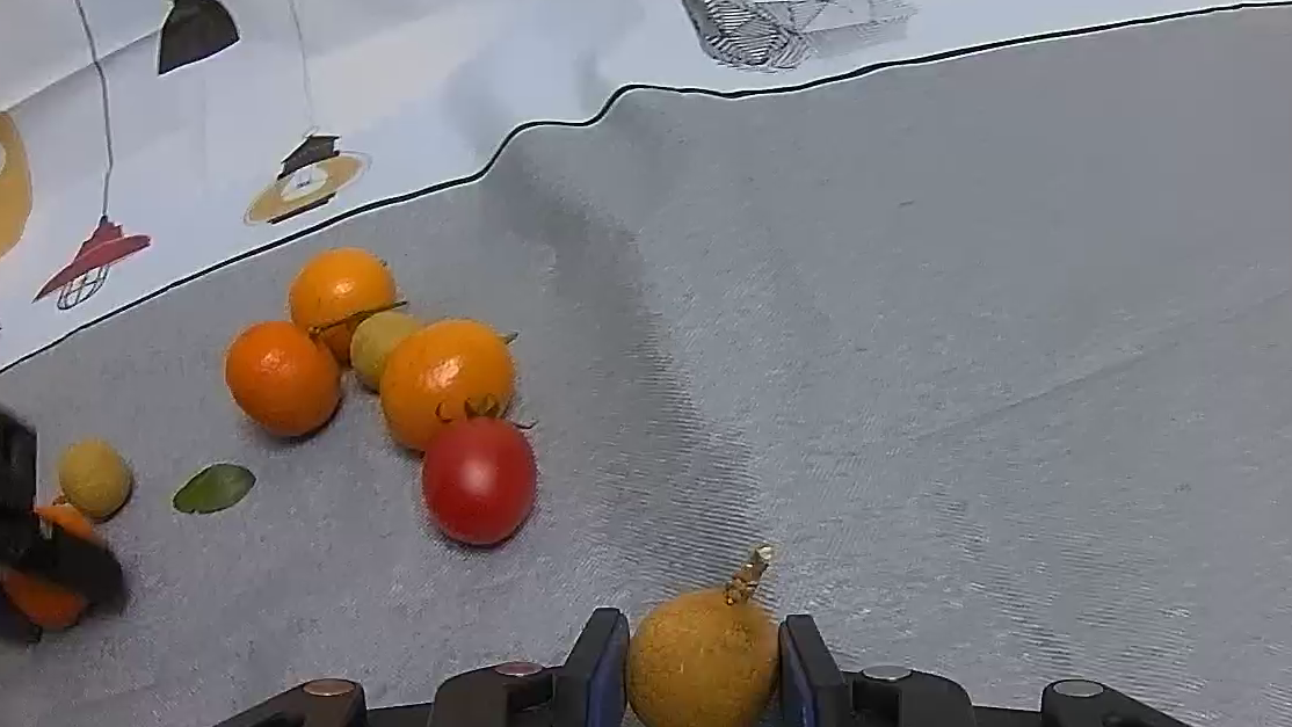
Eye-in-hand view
Query: Poking the tomato located at column 478, row 466 so it drifts toward the small yellow-green fruit located at column 91, row 472: right or left side, as the camera sees it?
Result: Right
Query: Someone behind the camera has a finger on the small yellow-green fruit located at column 91, row 472. Should I tell them to slide it left or right to reach the tomato located at column 478, row 466?
Result: Right
